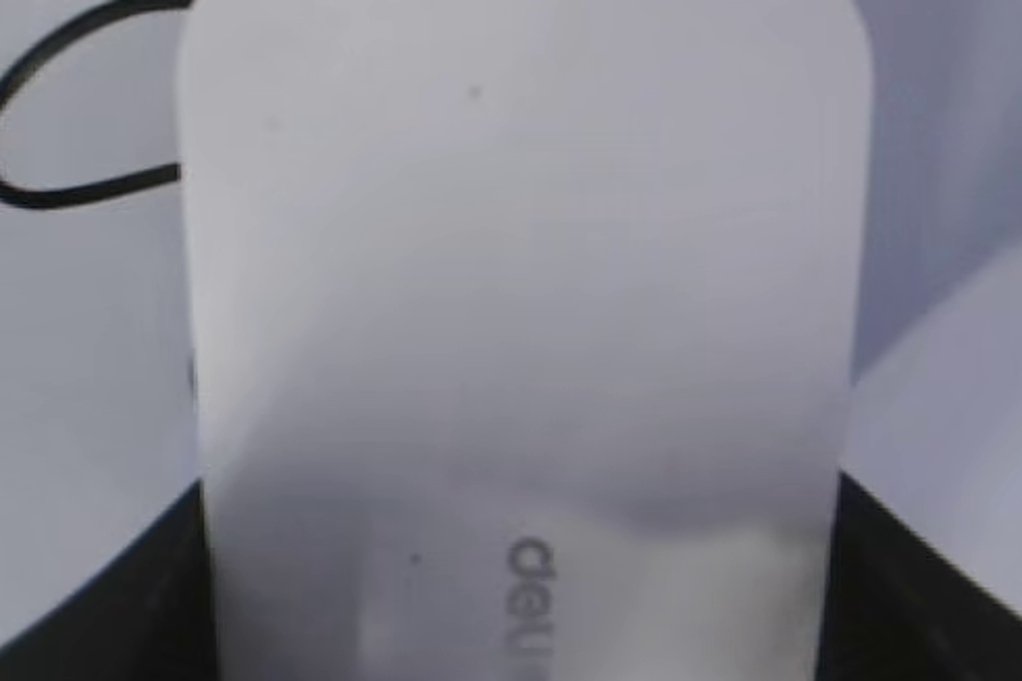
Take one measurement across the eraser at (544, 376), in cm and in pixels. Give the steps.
True span: about 6.0 cm
Edge pixels: (196, 376), (848, 376)
Span in the image = 848 - 196 = 652 px
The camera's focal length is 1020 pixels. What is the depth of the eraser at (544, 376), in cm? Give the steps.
Distance = focal length * true span / span in the image = 1020 * 6.0 / 652 = 9.4 cm
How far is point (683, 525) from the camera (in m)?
0.10
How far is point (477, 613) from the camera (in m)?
0.10
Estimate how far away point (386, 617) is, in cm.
9.8
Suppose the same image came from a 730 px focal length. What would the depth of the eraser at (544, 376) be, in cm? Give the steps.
Distance = focal length * true span / span in the image = 730 * 6.0 / 652 = 6.7 cm
